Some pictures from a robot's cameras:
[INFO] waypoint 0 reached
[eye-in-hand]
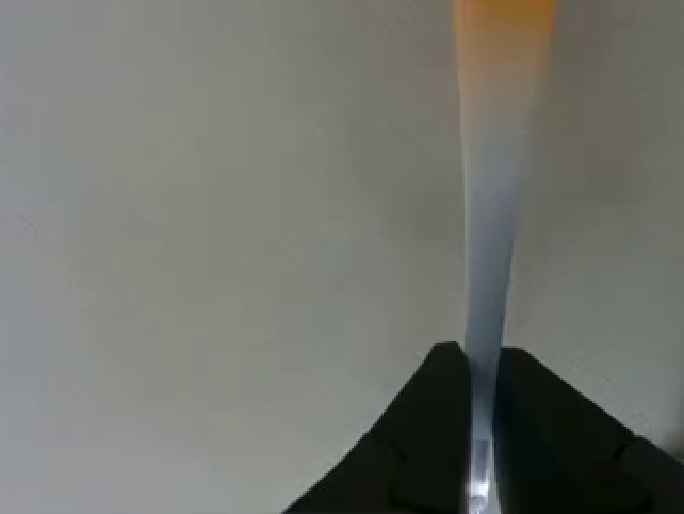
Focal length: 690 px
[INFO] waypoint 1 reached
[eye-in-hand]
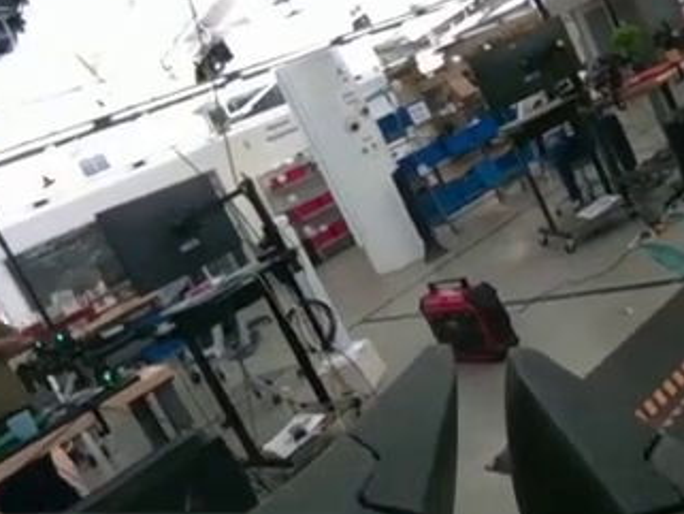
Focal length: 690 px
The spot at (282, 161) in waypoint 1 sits 220.0in from the camera.
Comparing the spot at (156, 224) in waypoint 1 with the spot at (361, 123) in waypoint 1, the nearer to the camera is the spot at (156, 224) in waypoint 1.
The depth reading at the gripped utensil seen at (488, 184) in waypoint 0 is 4.2in.
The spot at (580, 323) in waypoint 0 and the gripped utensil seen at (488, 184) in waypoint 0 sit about 1.2in from each other.
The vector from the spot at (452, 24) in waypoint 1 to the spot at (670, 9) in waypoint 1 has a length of 66.2in.
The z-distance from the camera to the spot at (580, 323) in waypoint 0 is 4.6in.
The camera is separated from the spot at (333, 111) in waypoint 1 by 213.6in.
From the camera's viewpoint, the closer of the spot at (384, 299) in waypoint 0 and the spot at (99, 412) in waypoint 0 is the spot at (384, 299) in waypoint 0.
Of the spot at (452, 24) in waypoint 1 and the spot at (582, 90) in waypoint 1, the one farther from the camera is the spot at (452, 24) in waypoint 1.
